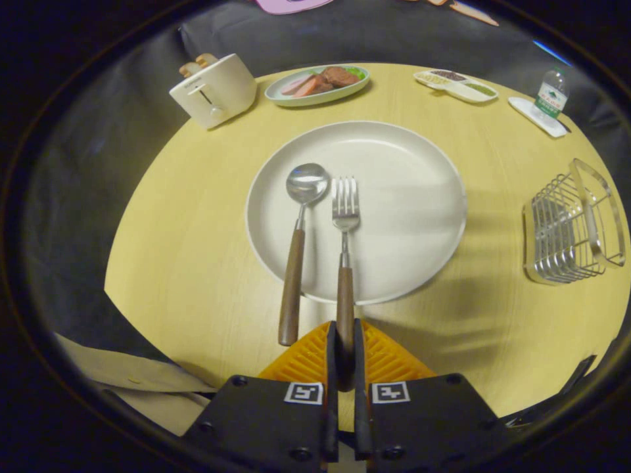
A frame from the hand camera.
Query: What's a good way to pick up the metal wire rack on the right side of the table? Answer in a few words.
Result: Grip it by its top handle.
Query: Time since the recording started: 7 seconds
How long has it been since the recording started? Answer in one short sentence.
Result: It has been 7 seconds since the recording started.
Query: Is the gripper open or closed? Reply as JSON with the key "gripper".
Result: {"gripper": "closed"}
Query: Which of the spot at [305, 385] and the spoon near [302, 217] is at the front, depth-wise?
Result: The spot at [305, 385]
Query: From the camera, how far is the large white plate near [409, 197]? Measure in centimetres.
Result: 19 cm
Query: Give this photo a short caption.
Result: Gripper at a yellow dining table
